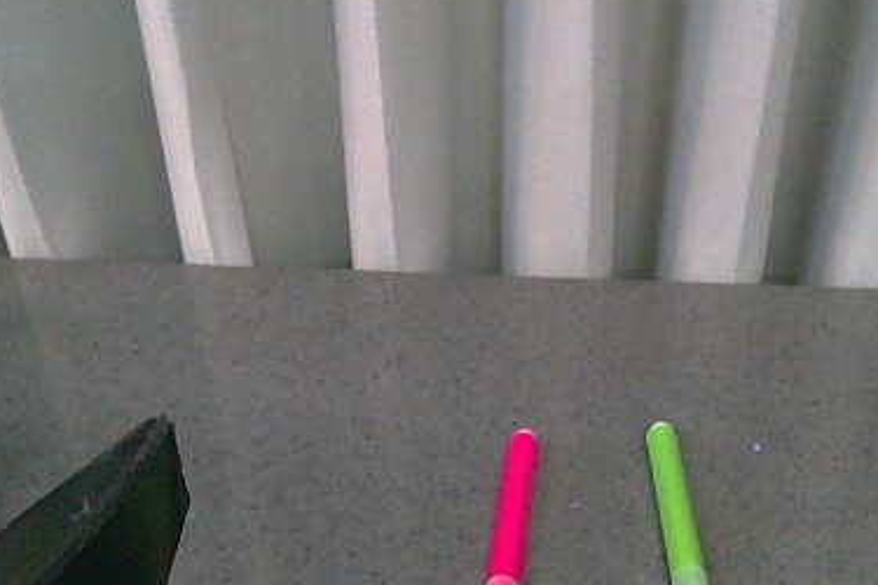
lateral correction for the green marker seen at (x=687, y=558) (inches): right by 3
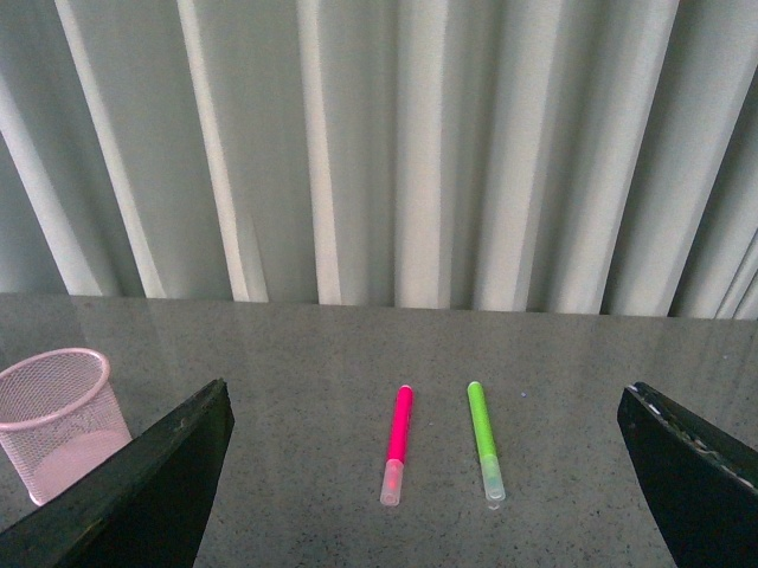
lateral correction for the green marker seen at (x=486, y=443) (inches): right by 3
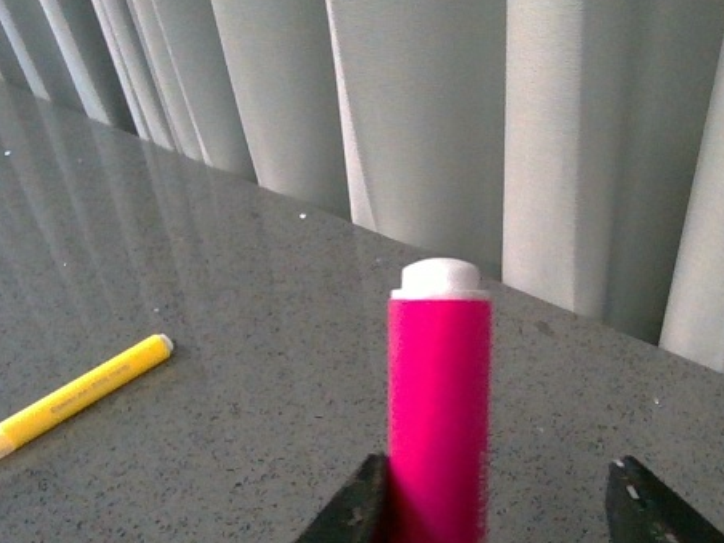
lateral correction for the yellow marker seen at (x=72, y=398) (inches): left by 8
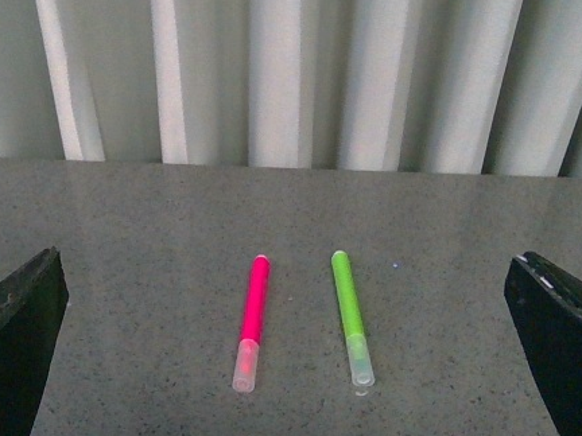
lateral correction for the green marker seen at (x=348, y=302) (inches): right by 3
